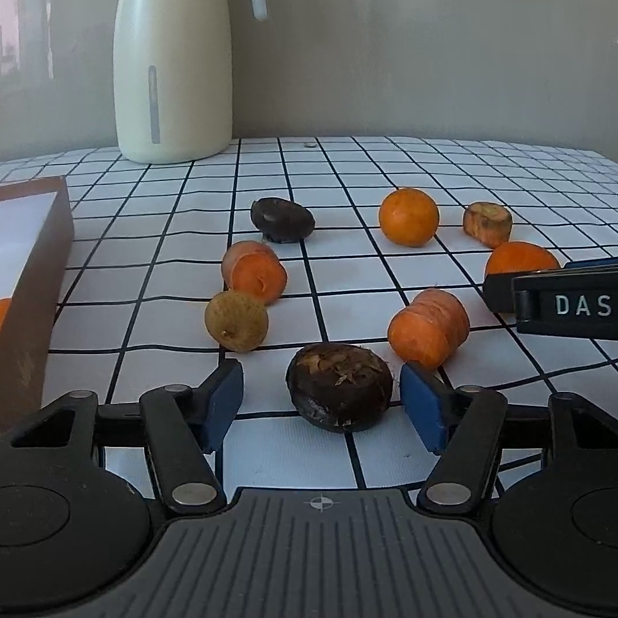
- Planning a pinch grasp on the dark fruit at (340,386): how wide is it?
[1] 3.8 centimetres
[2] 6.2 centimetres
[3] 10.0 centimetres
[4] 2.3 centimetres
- [1] 3.8 centimetres
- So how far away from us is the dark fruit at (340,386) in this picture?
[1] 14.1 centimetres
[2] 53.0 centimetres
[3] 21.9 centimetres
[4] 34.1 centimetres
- [1] 14.1 centimetres
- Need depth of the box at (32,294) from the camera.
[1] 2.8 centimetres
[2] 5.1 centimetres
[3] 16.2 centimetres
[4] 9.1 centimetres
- [3] 16.2 centimetres
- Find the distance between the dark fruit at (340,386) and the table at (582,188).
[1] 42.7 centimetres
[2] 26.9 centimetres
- [1] 42.7 centimetres
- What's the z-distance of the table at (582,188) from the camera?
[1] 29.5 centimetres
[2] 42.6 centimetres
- [2] 42.6 centimetres
